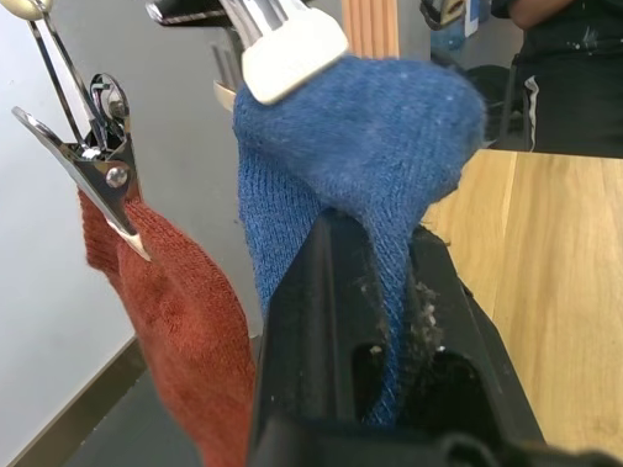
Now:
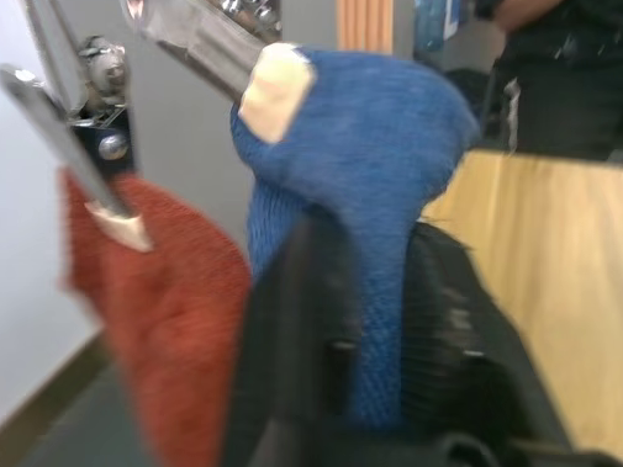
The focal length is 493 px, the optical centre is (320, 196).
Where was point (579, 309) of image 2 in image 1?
[594, 304]
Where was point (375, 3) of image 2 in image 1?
[379, 7]
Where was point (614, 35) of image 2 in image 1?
out of view
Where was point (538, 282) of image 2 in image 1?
[553, 278]
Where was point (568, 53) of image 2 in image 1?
[588, 45]
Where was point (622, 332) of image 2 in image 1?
out of view
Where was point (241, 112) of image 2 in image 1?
moved
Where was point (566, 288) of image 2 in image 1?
[582, 283]
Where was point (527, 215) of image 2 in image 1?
[542, 210]
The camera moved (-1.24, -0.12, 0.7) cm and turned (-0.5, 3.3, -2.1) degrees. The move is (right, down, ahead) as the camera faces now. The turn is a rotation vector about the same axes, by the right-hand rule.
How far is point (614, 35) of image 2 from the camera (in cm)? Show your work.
Match in image 1: out of view, so can't triangulate
Depth by eye ~ 91.0 cm
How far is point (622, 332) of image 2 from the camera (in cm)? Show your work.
Match in image 1: out of view, so can't triangulate
Depth by eye ~ 30.0 cm
